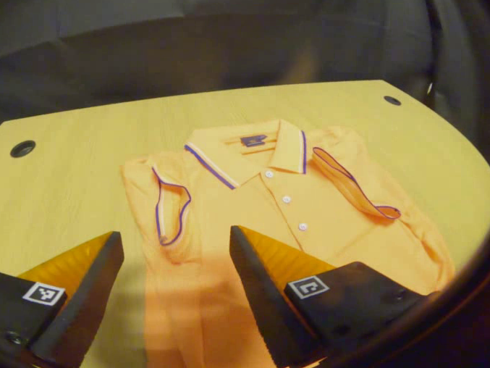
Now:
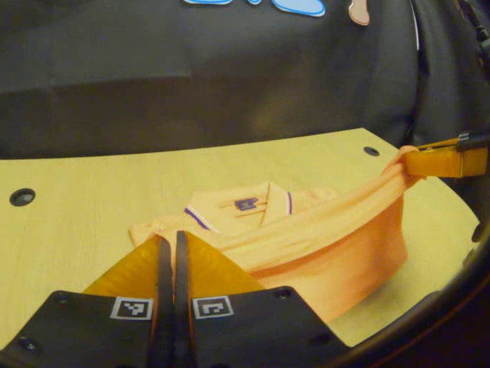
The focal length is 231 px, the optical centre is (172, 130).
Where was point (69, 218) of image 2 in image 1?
[65, 161]
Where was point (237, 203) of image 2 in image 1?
[243, 139]
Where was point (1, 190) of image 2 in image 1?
[3, 146]
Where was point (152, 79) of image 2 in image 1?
[150, 26]
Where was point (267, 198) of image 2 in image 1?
[277, 135]
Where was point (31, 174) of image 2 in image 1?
[34, 128]
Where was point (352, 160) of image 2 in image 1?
[371, 105]
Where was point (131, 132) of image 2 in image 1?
[134, 82]
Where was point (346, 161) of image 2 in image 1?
[364, 106]
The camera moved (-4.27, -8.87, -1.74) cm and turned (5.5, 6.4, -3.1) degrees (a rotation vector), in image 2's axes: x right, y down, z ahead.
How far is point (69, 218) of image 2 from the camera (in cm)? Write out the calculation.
In image 1: (65, 161)
Lens distortion: too large to triangulate
Depth ≈ 33.4 cm
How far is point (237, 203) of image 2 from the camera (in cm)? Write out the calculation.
In image 1: (243, 139)
Lens distortion: too large to triangulate
Depth ≈ 36.4 cm
